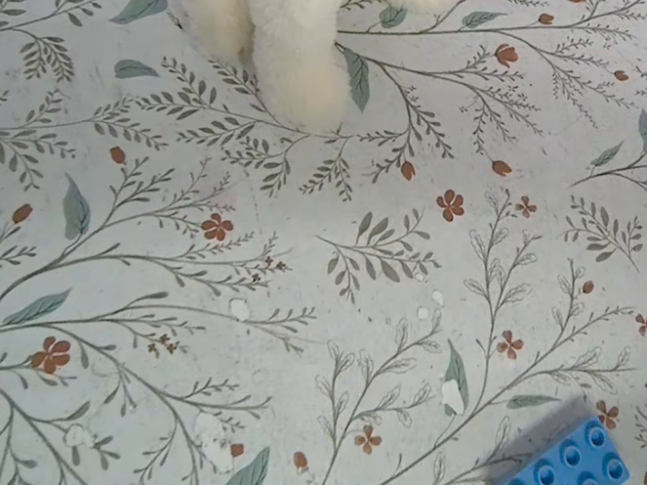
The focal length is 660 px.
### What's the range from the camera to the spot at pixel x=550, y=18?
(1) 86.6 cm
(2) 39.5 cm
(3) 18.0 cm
(2)

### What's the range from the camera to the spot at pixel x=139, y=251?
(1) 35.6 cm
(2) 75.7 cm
(1)

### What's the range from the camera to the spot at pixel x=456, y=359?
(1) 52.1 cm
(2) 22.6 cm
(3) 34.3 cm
(3)

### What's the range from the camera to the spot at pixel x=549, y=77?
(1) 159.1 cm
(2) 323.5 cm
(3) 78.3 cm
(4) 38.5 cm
(4)

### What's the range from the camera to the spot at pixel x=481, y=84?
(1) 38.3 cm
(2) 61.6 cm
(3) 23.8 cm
(1)

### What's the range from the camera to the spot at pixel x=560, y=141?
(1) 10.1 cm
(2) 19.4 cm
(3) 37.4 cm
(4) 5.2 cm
(3)

